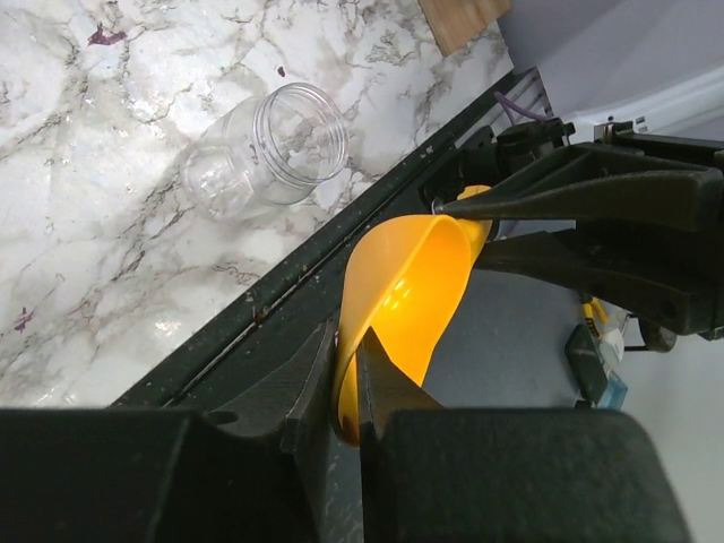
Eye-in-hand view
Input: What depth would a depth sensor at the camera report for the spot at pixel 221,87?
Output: 36.9 cm
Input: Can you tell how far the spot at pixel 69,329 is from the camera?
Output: 28.5 cm
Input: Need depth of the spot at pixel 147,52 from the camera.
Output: 33.0 cm
